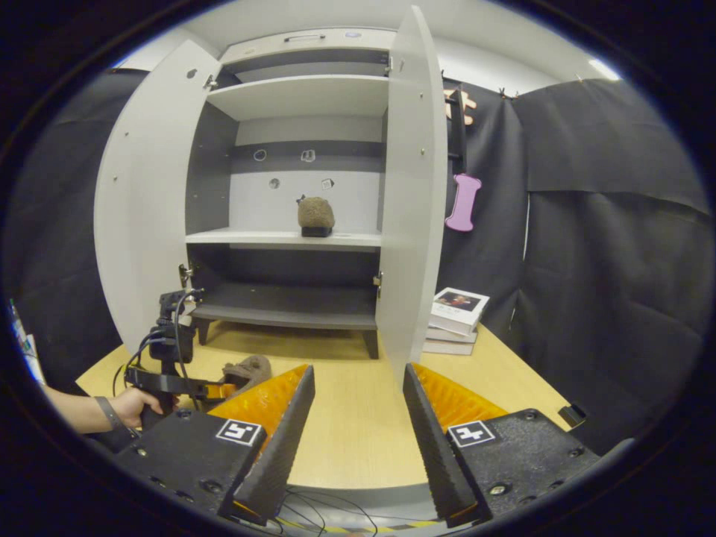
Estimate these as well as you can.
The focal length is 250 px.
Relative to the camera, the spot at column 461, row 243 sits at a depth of 1003 millimetres.
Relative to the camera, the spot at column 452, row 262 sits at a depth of 1027 millimetres.
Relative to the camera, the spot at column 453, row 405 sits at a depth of 89 millimetres.
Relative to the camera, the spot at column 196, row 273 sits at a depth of 525 millimetres.
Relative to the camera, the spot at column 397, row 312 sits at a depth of 347 millimetres.
